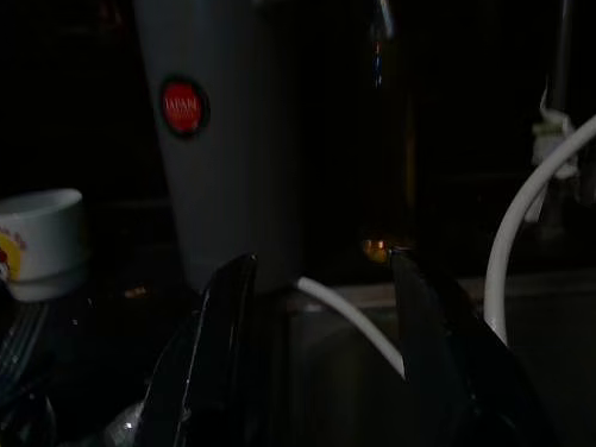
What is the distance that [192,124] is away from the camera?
34.5cm

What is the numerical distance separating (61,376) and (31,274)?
13.4 centimetres

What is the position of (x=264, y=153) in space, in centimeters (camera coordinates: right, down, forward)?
(-2.5, -5.3, 35.8)

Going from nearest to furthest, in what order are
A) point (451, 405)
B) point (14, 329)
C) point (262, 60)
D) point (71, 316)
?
point (451, 405)
point (14, 329)
point (262, 60)
point (71, 316)

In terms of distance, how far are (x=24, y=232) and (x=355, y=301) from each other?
0.28 metres

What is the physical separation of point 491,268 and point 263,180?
17.1cm

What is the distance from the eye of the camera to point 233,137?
347 mm

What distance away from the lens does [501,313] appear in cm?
27.4

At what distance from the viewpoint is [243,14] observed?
1.055ft

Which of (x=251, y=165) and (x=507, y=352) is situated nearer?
(x=507, y=352)

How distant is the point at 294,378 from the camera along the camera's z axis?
344 millimetres

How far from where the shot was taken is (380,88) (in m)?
0.40

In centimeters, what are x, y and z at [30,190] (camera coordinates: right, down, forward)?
(-28.2, -3.4, 49.6)

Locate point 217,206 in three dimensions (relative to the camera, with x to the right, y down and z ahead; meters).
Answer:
(-0.062, -0.014, 0.368)

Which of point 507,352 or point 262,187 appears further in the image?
point 262,187

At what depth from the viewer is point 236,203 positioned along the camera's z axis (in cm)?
36.6

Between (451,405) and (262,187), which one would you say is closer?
(451,405)

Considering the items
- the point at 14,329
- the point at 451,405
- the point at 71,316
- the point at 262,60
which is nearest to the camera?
the point at 451,405

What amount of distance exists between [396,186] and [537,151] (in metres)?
0.14

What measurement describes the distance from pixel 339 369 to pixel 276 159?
0.17 meters

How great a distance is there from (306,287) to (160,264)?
153mm

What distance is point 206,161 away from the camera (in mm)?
355

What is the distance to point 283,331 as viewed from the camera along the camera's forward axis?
380mm
